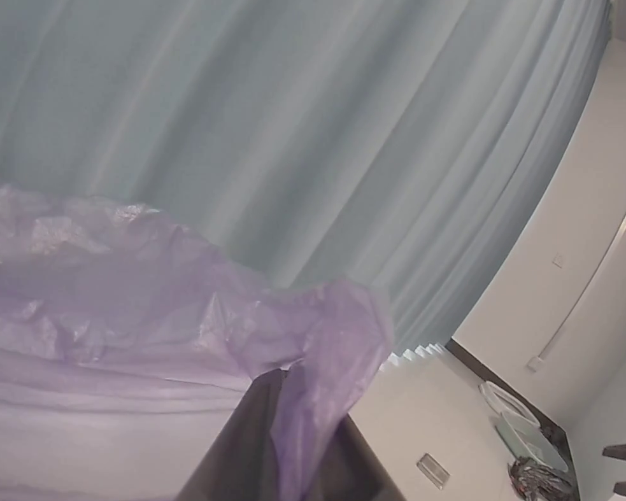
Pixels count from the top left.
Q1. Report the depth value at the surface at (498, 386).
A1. 2065 mm

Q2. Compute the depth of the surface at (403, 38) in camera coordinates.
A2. 495 mm

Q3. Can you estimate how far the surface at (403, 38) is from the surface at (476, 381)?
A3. 2178 mm

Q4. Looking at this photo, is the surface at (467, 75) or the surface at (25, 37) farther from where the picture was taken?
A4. the surface at (467, 75)

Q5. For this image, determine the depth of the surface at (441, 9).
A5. 480 mm

